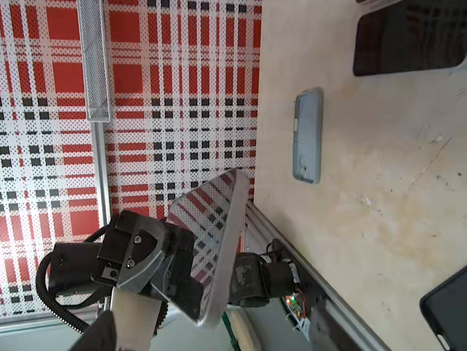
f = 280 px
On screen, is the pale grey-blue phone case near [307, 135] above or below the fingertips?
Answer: above
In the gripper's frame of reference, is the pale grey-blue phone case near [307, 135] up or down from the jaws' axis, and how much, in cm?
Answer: down by 8.5 cm
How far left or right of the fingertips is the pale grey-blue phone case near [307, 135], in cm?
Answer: right by 18.0 cm
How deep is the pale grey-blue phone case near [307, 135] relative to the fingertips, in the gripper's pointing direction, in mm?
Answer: 401 mm
